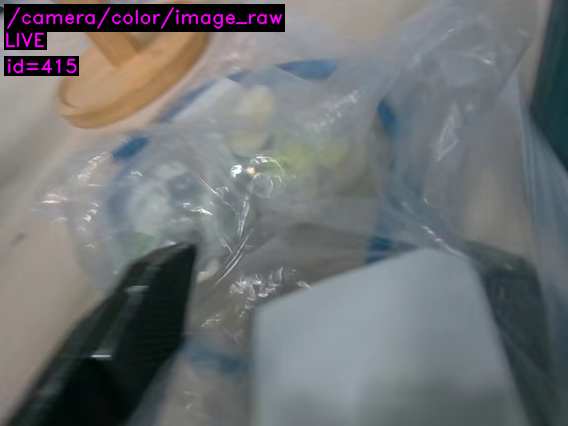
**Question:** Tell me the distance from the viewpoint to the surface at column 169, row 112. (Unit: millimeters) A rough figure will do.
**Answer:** 214

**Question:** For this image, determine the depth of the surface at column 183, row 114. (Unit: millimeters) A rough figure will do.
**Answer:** 185

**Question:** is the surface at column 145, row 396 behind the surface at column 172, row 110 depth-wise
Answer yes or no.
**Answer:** no

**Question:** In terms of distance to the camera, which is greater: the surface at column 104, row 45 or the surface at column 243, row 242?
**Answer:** surface at column 104, row 45

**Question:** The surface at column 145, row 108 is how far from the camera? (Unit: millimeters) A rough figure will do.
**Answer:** 239

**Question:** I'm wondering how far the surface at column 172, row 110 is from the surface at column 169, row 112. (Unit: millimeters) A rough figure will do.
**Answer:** 2

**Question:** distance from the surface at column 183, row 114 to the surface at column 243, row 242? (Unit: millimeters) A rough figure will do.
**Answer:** 100

